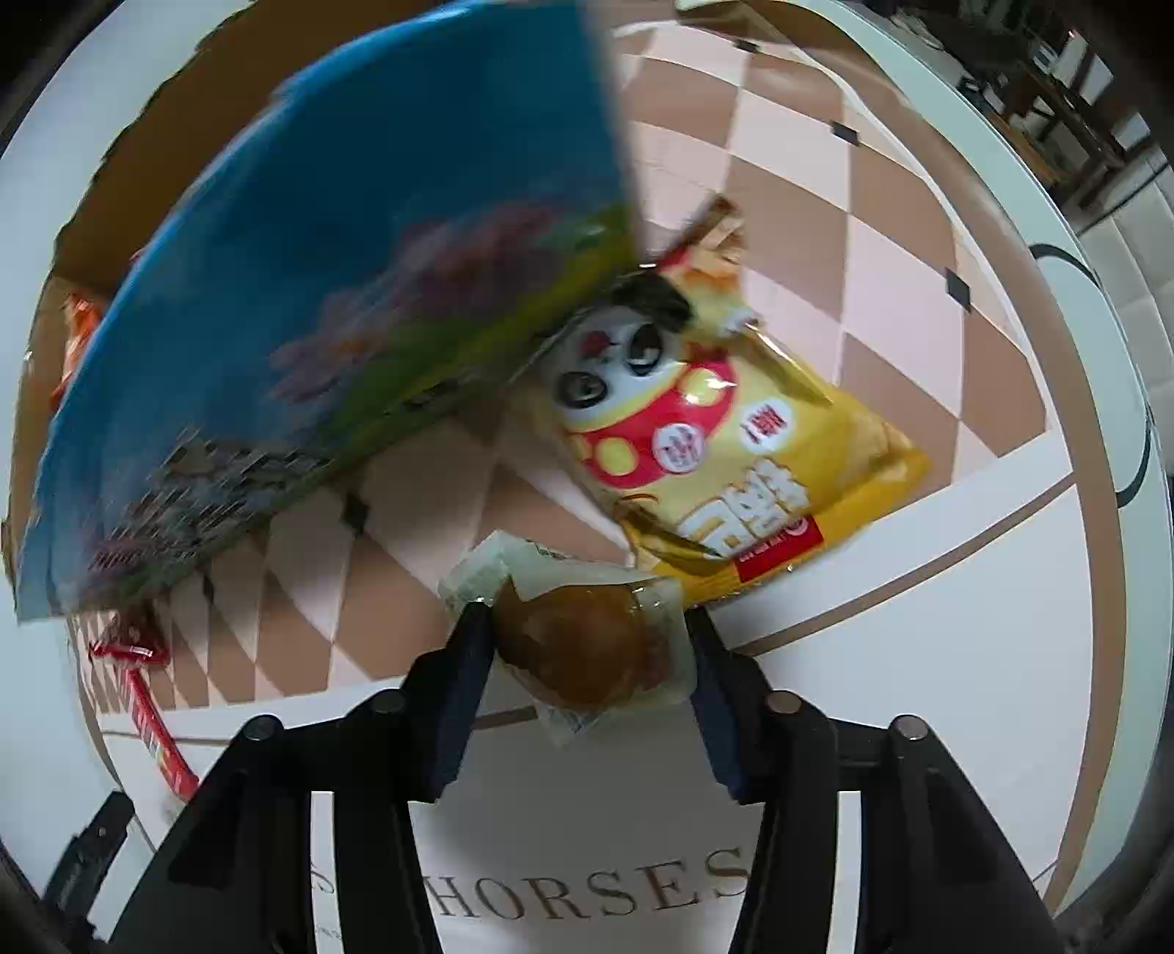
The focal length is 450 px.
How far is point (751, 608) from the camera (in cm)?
13.6
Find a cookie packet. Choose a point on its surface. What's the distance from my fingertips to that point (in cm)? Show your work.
Where the fingertips would meet: pixel (591, 619), depth ~ 12.9 cm
Cookie packet: pixel (593, 637), depth ~ 10.6 cm
Forward = object depth - fingertip depth = 10.6 - 12.9 = -2.3 cm
Right of the fingertips ~ 0.0 cm
Down from the fingertips ~ -0.2 cm
Distance = sqrt(forward**2 + right**2 + down**2) = sqrt((-2.3)**2 + 0.0**2 + (-0.2)**2) = 2.3 cm
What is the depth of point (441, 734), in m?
0.071
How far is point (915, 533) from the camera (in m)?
0.126
